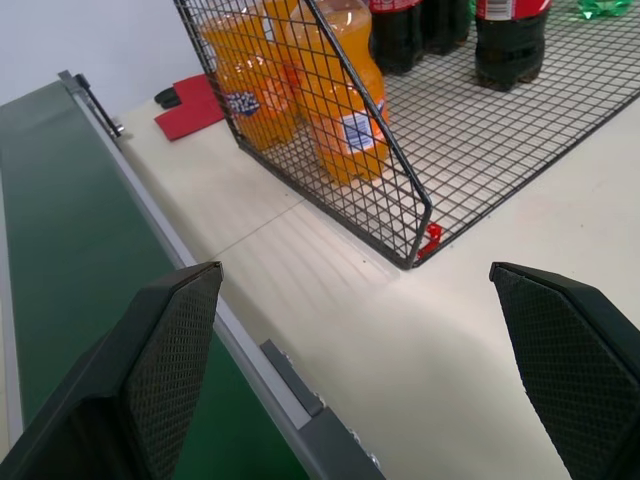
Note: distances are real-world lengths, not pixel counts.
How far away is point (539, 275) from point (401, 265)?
171 millimetres

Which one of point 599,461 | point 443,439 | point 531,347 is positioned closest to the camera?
point 599,461

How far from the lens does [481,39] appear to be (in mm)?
353

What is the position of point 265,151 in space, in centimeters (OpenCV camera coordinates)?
(-5.5, -9.2, 40.1)

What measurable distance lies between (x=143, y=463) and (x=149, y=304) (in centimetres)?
2.7

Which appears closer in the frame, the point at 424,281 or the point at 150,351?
the point at 150,351

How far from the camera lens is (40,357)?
173mm

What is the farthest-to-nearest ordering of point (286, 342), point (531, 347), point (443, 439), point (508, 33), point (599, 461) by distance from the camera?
point (508, 33) → point (286, 342) → point (443, 439) → point (531, 347) → point (599, 461)

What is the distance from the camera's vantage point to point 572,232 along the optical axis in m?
0.245

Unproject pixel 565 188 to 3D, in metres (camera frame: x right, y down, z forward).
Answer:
(0.170, -0.037, 0.271)

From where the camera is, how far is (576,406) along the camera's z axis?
0.070 m

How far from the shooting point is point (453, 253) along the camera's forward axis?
25.5cm

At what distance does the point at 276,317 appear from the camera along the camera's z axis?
0.836 ft

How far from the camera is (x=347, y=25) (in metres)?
0.254

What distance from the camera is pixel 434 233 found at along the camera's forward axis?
265 mm

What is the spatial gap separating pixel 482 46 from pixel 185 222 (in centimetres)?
31.2

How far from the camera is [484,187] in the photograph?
0.291m

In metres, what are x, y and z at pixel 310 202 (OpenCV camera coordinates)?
(-0.008, -0.033, 0.329)

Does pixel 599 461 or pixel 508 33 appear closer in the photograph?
pixel 599 461

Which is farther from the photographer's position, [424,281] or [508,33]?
[508,33]

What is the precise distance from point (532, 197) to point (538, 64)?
16.3 cm

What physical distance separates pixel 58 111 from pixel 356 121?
0.354 m
